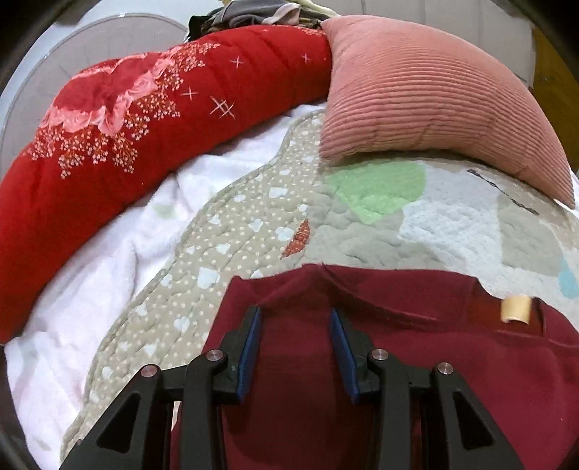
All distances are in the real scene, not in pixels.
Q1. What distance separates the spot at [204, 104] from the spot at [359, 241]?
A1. 23.3 cm

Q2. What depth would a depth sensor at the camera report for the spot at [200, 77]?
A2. 19.3 cm

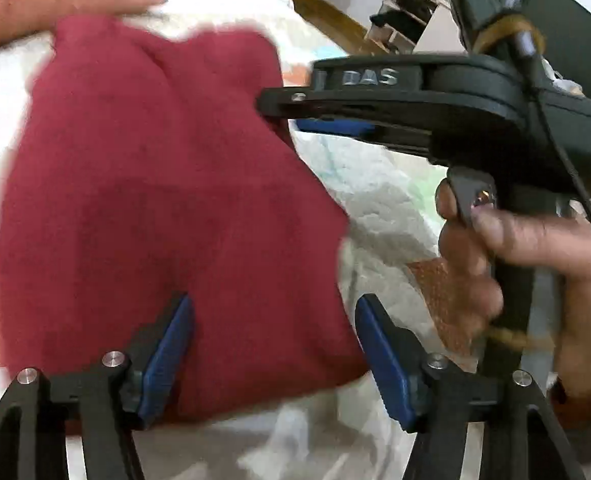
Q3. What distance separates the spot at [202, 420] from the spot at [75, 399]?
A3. 8.3 cm

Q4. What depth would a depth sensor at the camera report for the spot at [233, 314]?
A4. 13.4 cm

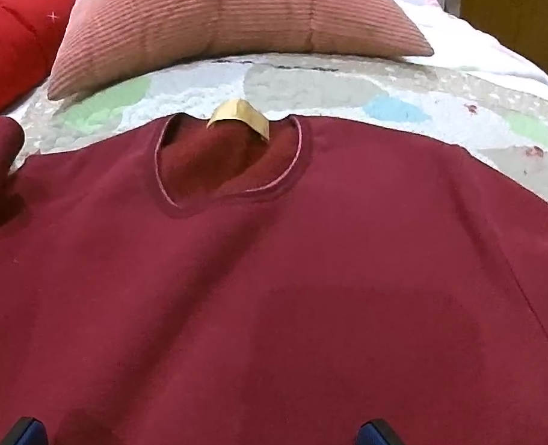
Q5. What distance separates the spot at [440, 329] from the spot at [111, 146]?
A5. 22.2 cm

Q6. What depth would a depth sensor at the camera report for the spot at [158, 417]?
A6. 10.2 cm

